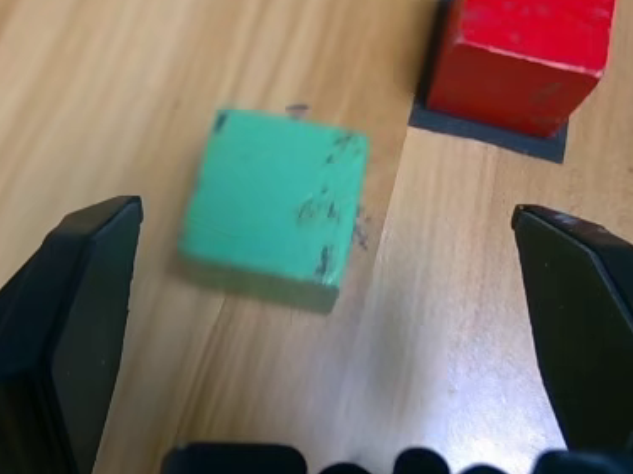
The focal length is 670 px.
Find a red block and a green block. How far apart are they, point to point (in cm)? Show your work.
Red block: at (524, 56), depth ~ 17.0 cm
Green block: at (275, 203), depth ~ 15.5 cm
Offset across the image ~ 7.3 cm
Depth offset = 17.0 - 15.5 = 1.5 cm
Distance = sqrt(offset across the image**2 + depth offset**2) = sqrt(7.3**2 + 1.5**2) = 7.5 cm
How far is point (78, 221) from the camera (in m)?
0.104
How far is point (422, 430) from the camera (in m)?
0.172
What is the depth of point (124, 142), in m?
0.201
